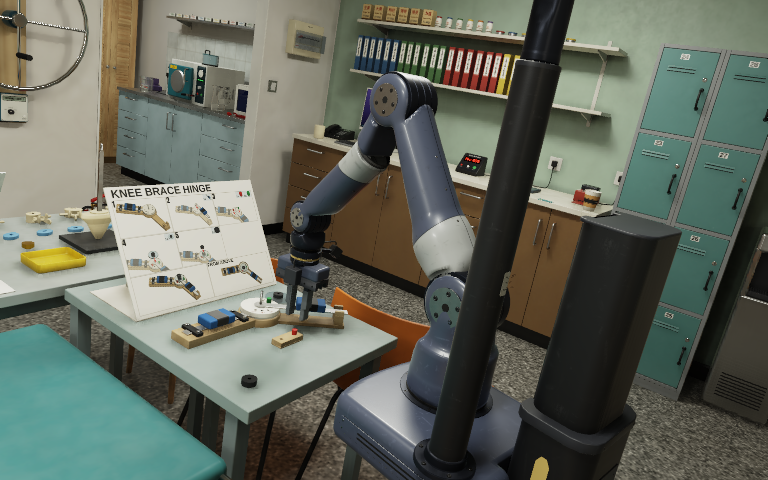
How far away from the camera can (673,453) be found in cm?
251.2

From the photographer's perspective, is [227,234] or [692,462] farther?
[692,462]

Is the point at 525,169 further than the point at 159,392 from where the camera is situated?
No

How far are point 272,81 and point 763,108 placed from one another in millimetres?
3089

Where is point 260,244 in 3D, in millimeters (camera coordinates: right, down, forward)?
(-341, 12, 1533)

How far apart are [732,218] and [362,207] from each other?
2.23 metres

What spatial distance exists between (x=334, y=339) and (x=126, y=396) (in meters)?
0.45

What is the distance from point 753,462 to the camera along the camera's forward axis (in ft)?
8.38

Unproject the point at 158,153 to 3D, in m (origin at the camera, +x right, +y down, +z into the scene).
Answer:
(-2.128, -0.816, 5.237)

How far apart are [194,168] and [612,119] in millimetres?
3465

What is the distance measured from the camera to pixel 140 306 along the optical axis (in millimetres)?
1221

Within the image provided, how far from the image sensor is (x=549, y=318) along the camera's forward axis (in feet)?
10.72

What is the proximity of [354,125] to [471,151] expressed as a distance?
108.2 centimetres

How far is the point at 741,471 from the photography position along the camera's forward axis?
2468mm

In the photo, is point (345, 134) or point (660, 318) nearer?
point (660, 318)

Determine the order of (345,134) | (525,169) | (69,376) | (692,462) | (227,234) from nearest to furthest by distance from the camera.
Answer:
(525,169)
(69,376)
(227,234)
(692,462)
(345,134)

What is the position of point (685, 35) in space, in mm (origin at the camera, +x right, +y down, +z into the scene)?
(1713, -1162, 3154)

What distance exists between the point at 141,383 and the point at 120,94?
4065 mm

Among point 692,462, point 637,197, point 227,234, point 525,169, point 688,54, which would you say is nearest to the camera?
point 525,169

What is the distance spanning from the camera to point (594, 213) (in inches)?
120.49

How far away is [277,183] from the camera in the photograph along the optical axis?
452.2 cm

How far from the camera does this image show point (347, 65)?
4.52 m

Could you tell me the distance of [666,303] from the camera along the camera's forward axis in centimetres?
296.9
